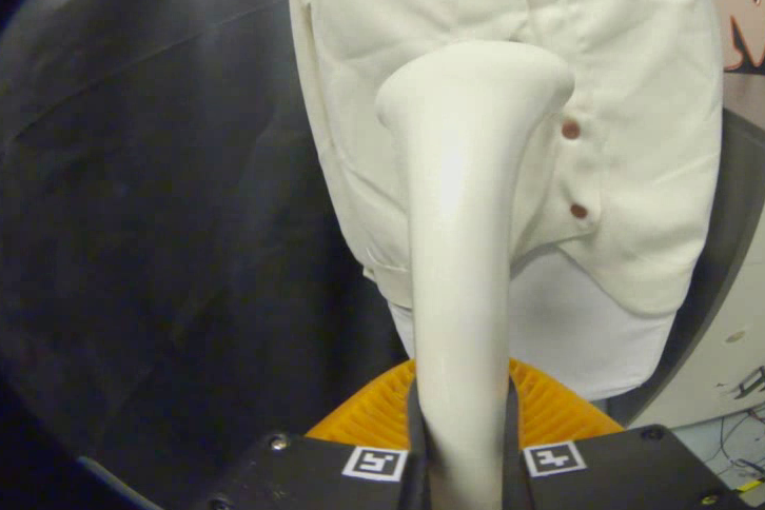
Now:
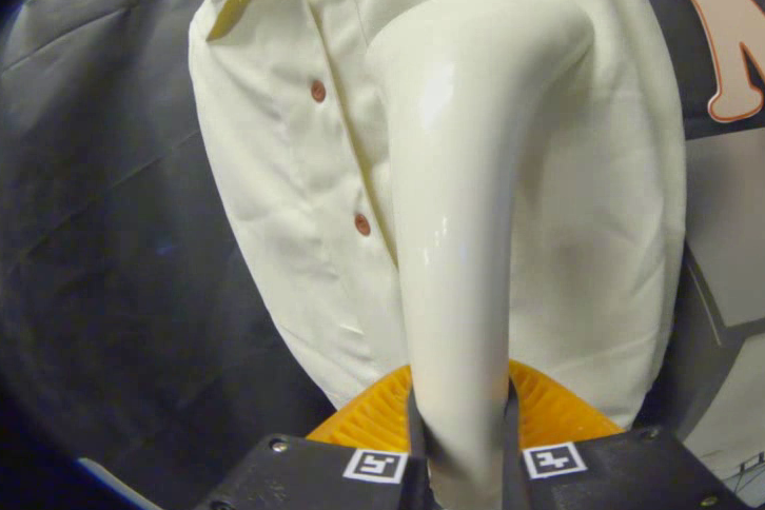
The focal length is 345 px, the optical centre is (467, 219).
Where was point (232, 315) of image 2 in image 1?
[251, 205]
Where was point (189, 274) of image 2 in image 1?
[208, 158]
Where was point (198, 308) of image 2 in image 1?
[213, 197]
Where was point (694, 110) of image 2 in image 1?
hidden
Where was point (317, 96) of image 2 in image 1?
out of view
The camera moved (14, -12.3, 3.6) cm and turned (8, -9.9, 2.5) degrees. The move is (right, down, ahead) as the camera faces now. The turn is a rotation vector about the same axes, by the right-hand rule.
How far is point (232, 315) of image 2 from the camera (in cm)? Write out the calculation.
In image 1: (251, 205)
Lens distortion: too large to triangulate
Estimated depth ≈ 43.1 cm
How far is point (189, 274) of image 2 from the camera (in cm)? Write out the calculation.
In image 1: (208, 158)
Lens distortion: too large to triangulate
Estimated depth ≈ 39.7 cm
